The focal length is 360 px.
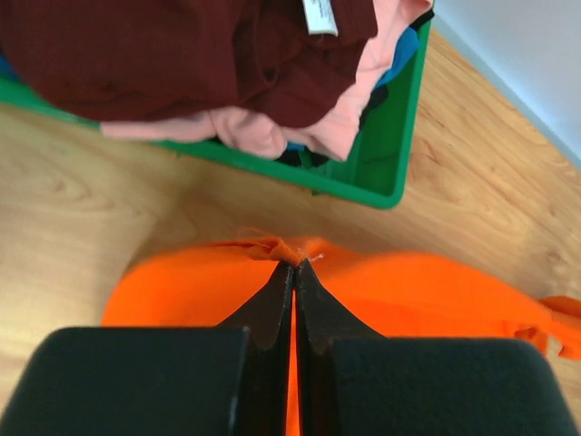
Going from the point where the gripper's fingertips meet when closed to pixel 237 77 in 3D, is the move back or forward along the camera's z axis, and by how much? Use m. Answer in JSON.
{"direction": "forward", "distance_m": 0.045}

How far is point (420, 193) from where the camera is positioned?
1.330ft

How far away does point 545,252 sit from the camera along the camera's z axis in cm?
51.5

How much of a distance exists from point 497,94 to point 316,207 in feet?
1.03

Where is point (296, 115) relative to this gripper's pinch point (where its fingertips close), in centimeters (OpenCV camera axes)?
(0.1, -9.1, 8.9)

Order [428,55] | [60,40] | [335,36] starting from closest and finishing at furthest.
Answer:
[60,40] → [335,36] → [428,55]

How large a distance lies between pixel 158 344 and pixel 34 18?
170mm

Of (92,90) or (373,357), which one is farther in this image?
(92,90)

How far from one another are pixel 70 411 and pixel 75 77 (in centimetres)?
15.4

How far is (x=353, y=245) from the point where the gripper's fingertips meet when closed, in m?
0.22

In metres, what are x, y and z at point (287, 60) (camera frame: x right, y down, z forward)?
(-0.006, -0.095, 0.210)

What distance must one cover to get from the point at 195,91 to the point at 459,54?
38.9cm

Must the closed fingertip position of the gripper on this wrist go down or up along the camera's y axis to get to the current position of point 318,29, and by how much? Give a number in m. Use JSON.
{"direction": "up", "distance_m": 0.118}

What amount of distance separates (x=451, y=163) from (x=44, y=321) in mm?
431

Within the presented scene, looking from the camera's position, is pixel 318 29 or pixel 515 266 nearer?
pixel 318 29

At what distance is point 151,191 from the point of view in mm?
278

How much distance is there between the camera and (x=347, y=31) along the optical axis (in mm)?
203

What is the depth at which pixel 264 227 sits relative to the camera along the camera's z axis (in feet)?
1.05

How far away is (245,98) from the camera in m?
0.21

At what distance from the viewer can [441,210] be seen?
0.42 metres

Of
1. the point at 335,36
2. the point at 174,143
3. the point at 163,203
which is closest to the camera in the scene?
the point at 335,36

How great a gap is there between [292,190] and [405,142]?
0.361 feet

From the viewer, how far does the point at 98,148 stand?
0.859ft

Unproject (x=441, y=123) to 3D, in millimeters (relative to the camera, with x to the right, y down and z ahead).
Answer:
(172, -115, 419)

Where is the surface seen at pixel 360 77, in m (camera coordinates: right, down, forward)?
(0.049, -0.110, 0.272)

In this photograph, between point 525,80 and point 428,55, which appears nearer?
point 428,55

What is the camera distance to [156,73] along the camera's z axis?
0.501 ft
